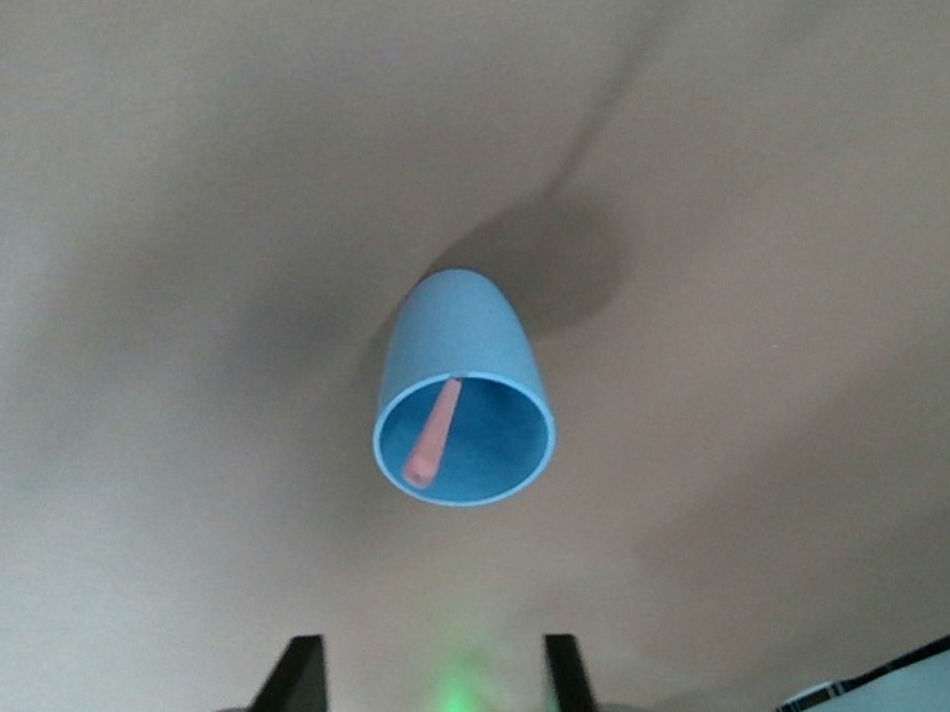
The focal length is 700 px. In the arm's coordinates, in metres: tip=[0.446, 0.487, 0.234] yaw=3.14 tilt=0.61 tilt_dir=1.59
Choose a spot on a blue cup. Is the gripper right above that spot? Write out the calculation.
Blue cup: at (458, 330)
Going straight down, the gripper lands at: (441, 217)
Offset right in the picture ≈ 0.007 m
Offset up in the picture ≈ -0.017 m
Picture right, in the arm's axes = (cos(yaw), sin(yaw)) = (cos(3.14), sin(3.14)) = (-1.000, 0.002)
Picture up, in the arm's axes = (-sin(yaw), cos(yaw)) = (-0.002, -1.000)
Move = offset right * picture right + offset up * picture up = 0.007 * (-1.000, 0.002) + (-0.017) * (-0.002, -1.000) = (-0.007, 0.017) m
Target = tip + move = (0.446, 0.487) + (-0.007, 0.017) = (0.439, 0.504) m
Distance to move = sqrt((-0.007)^2 + 0.017^2) = 0.018 m
Lined up (within 0.02 m)? 0.018 < 0.02, so yes
